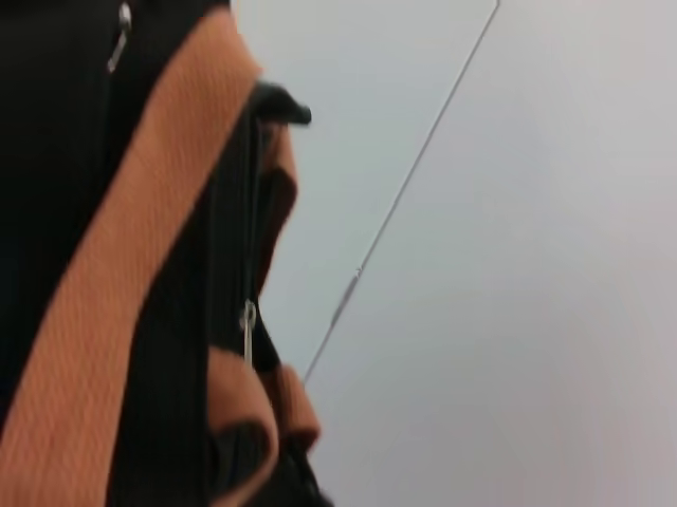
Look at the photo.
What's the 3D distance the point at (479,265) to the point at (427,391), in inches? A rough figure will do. 4 inches
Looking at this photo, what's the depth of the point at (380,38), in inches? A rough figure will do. 26 inches
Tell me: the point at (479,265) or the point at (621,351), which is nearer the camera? the point at (621,351)
